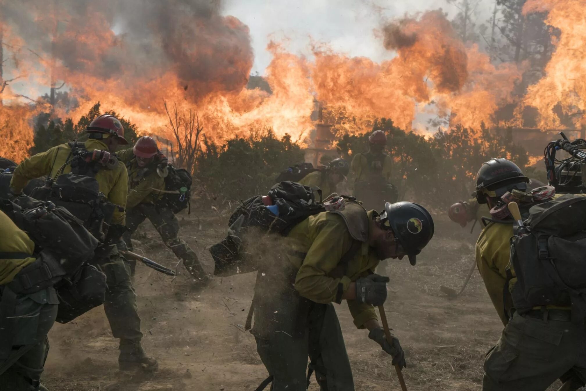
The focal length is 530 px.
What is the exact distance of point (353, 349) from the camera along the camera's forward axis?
5.81m

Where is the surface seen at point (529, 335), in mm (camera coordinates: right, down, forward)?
(1347, 796, 3006)

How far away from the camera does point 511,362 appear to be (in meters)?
3.06

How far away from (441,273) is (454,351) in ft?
14.7

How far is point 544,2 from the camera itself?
73.4 ft

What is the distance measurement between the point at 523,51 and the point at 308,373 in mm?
43241

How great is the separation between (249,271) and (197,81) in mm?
13082

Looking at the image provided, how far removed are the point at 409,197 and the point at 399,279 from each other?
650 cm

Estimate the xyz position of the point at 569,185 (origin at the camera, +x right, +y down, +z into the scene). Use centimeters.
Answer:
(278, -10, 530)

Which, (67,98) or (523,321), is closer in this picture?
(523,321)

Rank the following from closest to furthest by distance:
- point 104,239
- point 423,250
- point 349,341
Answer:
1. point 104,239
2. point 349,341
3. point 423,250

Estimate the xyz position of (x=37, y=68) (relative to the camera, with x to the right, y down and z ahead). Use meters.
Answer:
(-9.35, -4.65, 19.28)

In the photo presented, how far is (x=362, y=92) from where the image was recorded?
1798cm

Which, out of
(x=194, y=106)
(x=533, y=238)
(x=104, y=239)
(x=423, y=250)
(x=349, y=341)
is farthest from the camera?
(x=194, y=106)

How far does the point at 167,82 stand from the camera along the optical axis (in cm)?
1588

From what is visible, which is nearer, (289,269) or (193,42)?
(289,269)

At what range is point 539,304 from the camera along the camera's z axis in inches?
115

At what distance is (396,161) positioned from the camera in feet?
49.6

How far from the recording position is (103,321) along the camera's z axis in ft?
20.9

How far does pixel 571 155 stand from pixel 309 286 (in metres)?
3.59

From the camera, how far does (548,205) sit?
9.71ft

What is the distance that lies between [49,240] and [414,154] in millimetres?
12849

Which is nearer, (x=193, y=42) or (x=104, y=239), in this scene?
(x=104, y=239)
